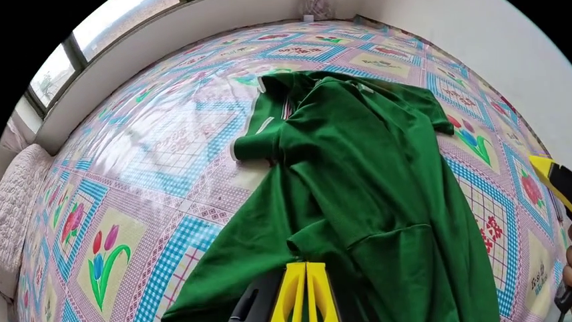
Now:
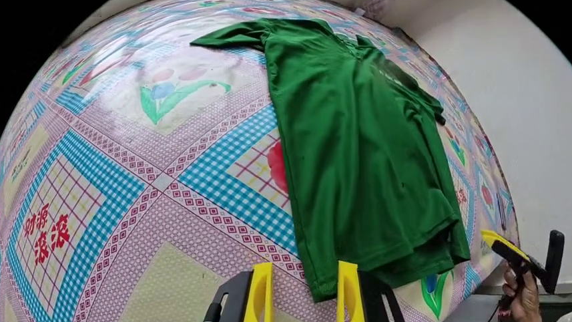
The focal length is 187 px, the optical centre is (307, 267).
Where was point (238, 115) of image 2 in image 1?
[138, 292]
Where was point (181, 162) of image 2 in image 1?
out of view
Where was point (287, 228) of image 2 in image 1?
out of view
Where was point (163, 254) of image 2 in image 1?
out of view
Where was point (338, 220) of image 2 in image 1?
out of view
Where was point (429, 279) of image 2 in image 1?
out of view
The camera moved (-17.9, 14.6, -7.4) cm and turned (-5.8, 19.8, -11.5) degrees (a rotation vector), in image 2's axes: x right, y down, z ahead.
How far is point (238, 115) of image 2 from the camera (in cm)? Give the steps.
In image 1: (138, 292)
Lens distortion: too large to triangulate
Depth: about 16.7 cm
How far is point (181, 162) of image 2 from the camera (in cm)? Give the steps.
In image 1: out of view, so can't triangulate
Depth: about 14.4 cm
